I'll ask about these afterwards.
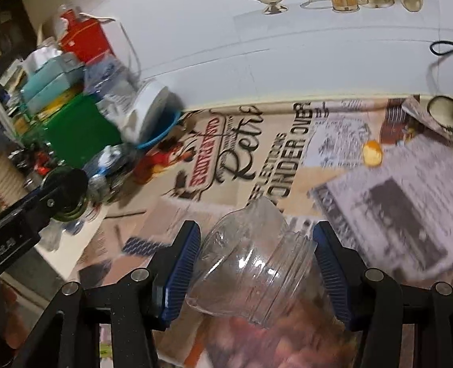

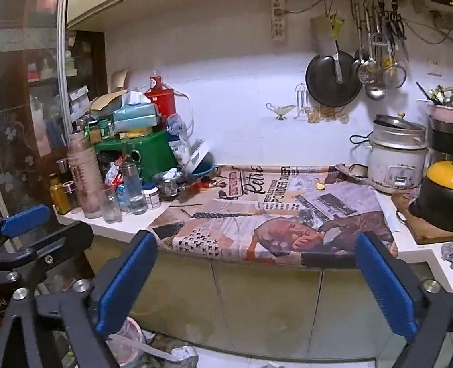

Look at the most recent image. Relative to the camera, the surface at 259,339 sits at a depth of eight hundred seventy-five millimetres.
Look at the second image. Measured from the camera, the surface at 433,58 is six hundred seventy-nine millimetres away.
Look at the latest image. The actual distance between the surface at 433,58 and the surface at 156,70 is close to one thousand three hundred twenty-three millimetres.
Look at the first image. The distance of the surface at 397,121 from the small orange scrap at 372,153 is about one hundred thirty-two millimetres.
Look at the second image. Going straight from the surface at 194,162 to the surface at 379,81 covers eight hundred forty-four millimetres.
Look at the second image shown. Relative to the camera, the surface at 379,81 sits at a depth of seven hundred seventy-nine millimetres.
